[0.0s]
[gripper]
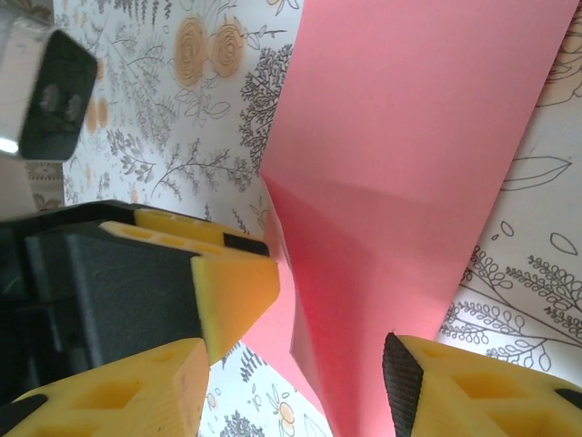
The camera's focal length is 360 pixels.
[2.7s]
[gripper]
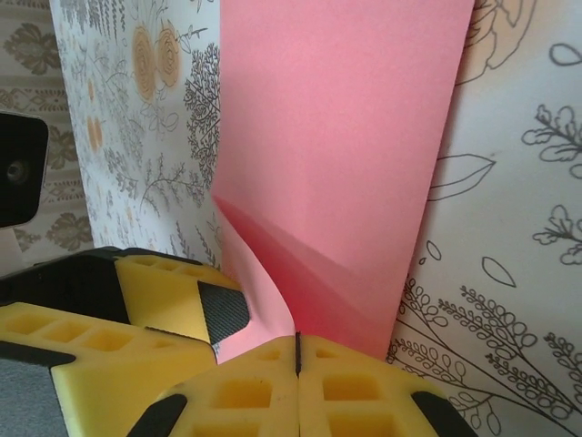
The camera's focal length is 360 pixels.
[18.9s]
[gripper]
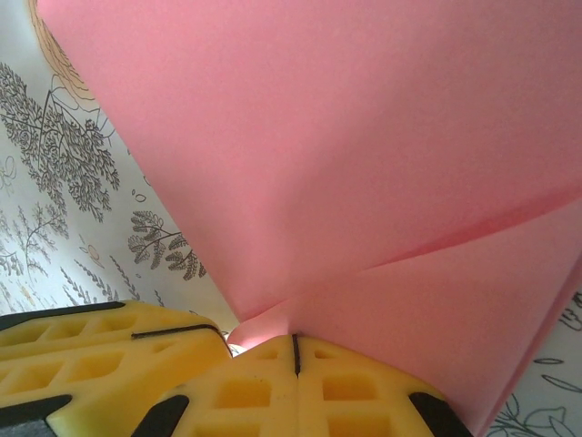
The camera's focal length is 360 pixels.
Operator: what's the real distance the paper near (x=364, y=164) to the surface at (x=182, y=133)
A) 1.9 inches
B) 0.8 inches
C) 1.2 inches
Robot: A)
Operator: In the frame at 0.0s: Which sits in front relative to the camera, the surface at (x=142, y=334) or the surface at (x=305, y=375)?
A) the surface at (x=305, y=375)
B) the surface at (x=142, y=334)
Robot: B)
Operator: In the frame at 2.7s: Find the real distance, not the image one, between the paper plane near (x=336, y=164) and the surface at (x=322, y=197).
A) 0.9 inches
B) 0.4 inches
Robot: B)
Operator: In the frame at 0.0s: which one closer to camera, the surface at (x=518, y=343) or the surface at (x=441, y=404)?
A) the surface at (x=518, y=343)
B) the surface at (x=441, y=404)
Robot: B)
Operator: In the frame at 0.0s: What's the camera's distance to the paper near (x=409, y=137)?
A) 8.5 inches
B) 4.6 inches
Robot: B)
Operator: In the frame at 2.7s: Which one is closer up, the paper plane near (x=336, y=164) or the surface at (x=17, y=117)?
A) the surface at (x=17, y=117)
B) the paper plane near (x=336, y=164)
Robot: B)
